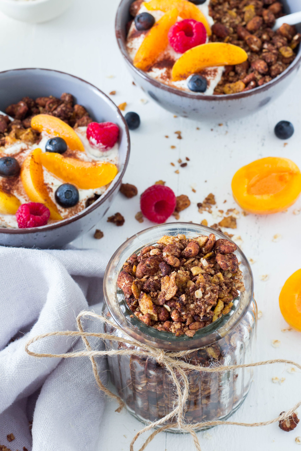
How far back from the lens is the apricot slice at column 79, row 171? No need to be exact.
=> 17 inches
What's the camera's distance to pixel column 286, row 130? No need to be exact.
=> 19 inches
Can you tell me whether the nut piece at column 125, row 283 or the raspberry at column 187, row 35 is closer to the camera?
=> The nut piece
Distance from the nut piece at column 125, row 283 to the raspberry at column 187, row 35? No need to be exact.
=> 8 inches
